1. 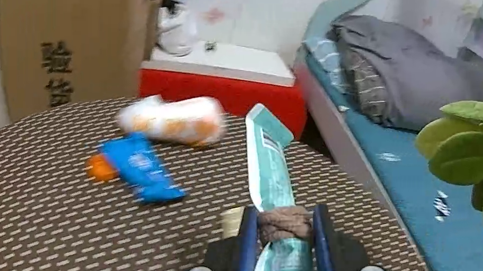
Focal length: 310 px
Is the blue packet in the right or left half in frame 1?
left
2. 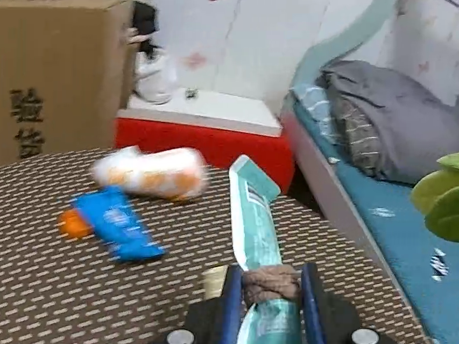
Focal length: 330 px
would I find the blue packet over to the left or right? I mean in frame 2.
left
